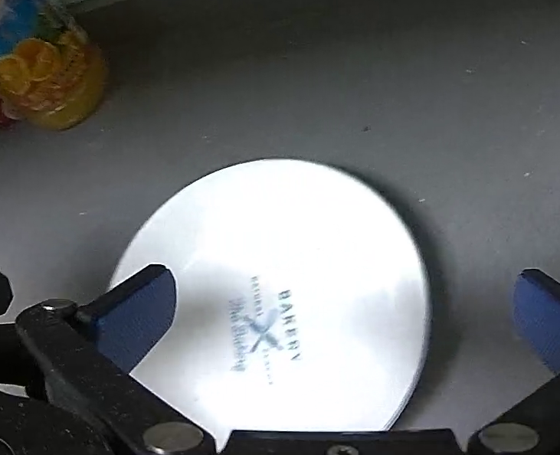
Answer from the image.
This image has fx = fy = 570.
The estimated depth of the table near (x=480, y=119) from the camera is 12.0 in.
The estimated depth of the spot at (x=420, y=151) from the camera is 12.2 in.
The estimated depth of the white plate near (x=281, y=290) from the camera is 11.9 in.
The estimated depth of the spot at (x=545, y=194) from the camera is 10.8 in.
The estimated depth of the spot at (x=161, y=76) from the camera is 16.1 in.
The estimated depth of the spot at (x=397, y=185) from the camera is 12.1 in.
